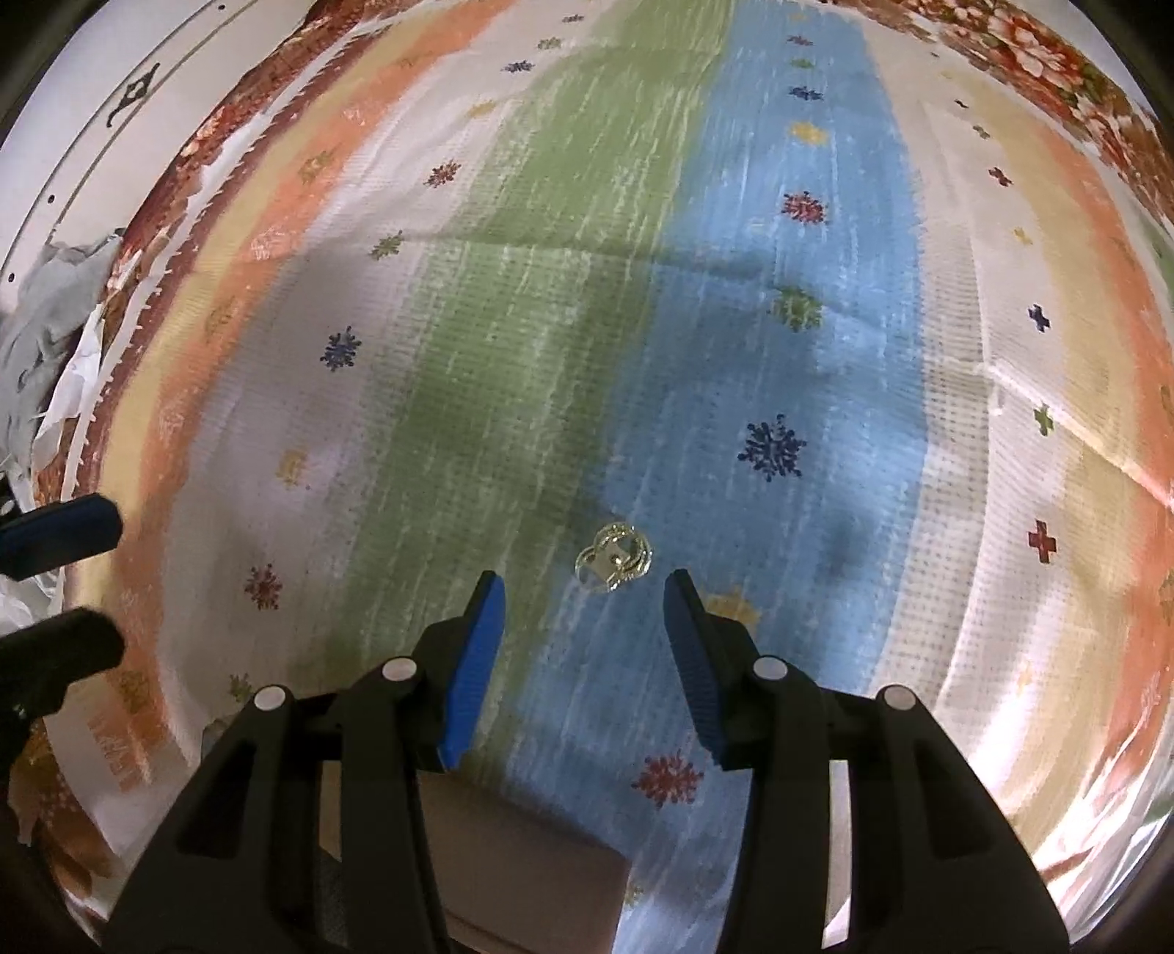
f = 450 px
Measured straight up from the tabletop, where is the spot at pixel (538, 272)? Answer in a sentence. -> Its height is 0 mm.
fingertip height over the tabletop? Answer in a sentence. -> The drop is 17 mm.
